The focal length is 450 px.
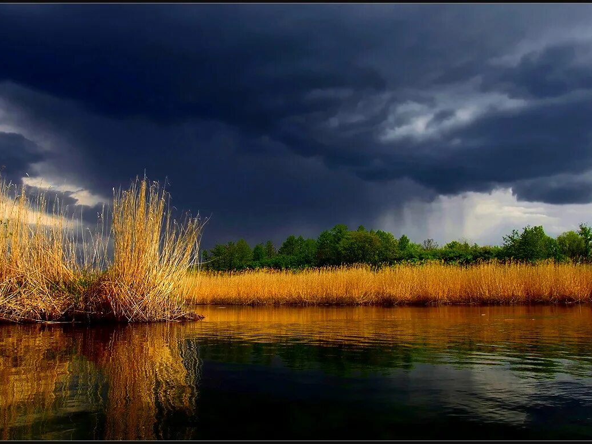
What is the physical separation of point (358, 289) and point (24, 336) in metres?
10.9

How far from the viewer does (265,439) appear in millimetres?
2121

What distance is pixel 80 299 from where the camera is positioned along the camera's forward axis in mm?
8068

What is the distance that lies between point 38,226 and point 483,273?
42.8 ft

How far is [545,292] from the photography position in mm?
14513

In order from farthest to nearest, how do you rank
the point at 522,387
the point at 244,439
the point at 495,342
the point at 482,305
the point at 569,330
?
1. the point at 482,305
2. the point at 569,330
3. the point at 495,342
4. the point at 522,387
5. the point at 244,439

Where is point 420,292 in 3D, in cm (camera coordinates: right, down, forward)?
(417, 235, 1492)

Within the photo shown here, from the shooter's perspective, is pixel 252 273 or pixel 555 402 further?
pixel 252 273

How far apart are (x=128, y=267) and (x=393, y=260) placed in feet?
73.7

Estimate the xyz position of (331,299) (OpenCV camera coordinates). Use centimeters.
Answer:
(124, 268, 1549)

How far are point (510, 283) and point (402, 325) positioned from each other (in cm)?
902

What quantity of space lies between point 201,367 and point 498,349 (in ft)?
9.88

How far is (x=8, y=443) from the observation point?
206 centimetres

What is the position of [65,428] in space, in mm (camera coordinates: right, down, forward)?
(-1156, 1038, 2239)

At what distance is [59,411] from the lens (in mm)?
2512

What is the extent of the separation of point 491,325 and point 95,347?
5.73 meters

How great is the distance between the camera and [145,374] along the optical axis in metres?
3.41

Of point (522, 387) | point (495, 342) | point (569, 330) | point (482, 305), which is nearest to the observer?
point (522, 387)

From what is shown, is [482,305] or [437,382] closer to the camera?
[437,382]

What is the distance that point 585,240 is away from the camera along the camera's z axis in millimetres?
27405

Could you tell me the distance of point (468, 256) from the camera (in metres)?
22.3

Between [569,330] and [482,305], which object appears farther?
[482,305]

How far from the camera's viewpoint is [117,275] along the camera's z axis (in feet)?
25.7
